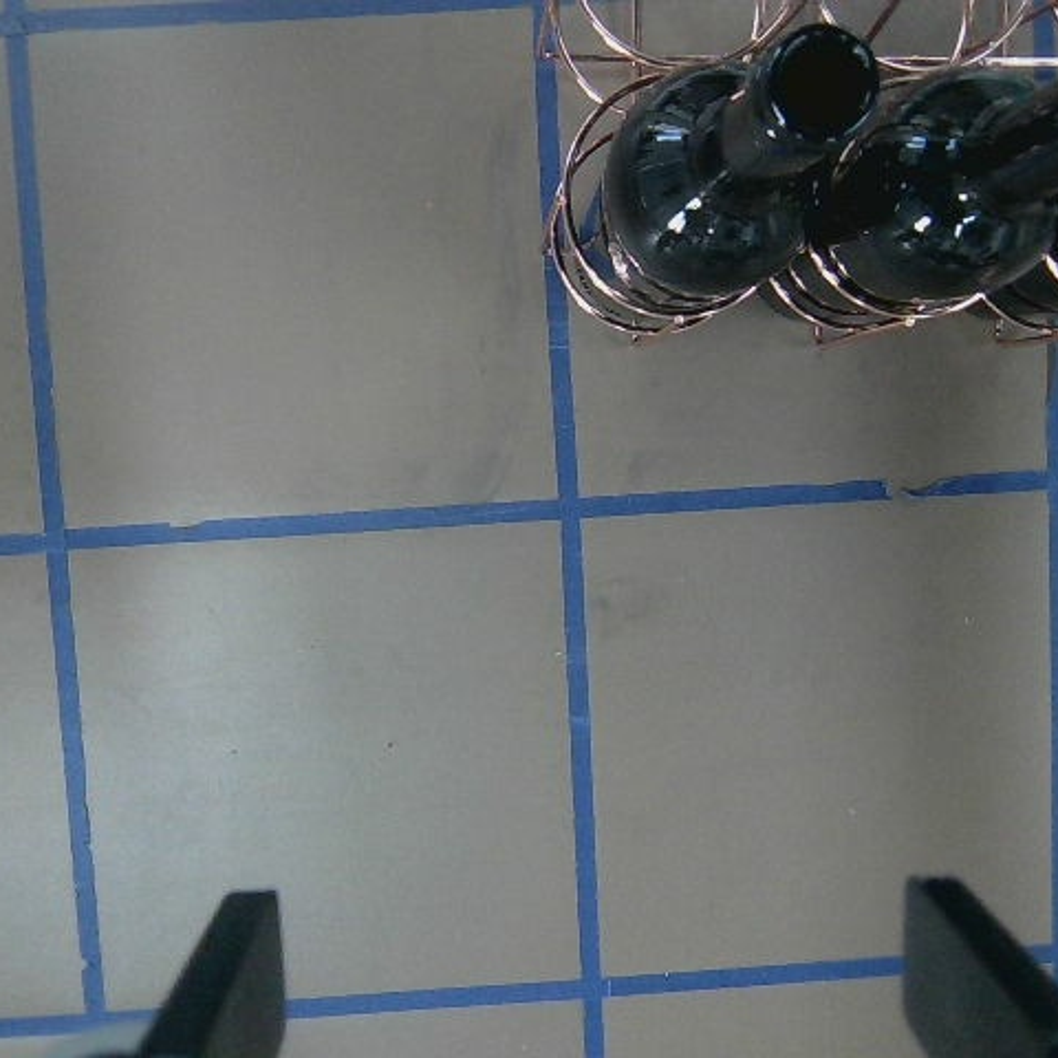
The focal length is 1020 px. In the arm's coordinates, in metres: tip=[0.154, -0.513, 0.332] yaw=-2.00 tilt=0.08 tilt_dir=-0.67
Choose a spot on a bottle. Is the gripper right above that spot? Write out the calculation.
Bottle: at (713, 159)
Spot straight below the gripper: (525, 638)
Gap right in the picture ≈ 0.048 m
Gap up in the picture ≈ 0.161 m
Picture right, in the arm's axes = (cos(yaw), sin(yaw)) = (cos(-2.00), sin(-2.00)) = (-0.416, -0.909)
Picture up, in the arm's axes = (-sin(yaw), cos(yaw)) = (0.909, -0.416)
Move = gap right × picture right + gap up × picture up = 0.048 × (-0.416, -0.909) + 0.161 × (0.909, -0.416) = (0.126, -0.111) m
New position = tip + move = (0.154, -0.513) + (0.126, -0.111) = (0.280, -0.624) m
Distance to move = √(0.126² + (-0.111)²) = 0.168 m
Lined up (within 0.02 m)? 0.168 ≥ 0.02, so no
